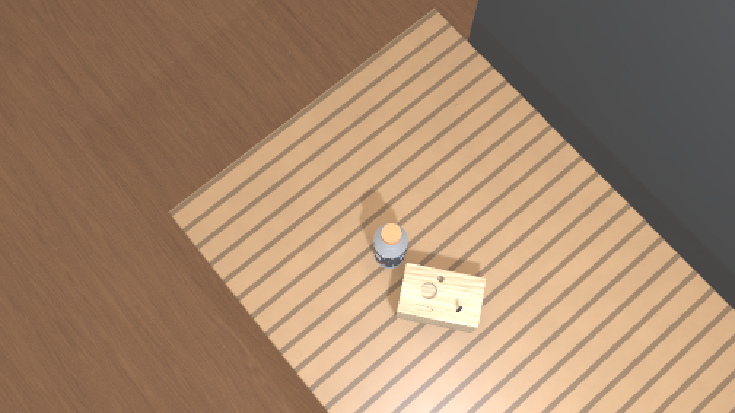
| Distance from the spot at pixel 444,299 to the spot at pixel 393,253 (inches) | 4.2 |
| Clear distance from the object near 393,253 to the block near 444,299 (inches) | 0.5 |
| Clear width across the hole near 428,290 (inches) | 1.0 |
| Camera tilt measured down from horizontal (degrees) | 73 |
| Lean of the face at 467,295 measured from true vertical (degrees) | 90 |
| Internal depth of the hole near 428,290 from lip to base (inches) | 0.4 |
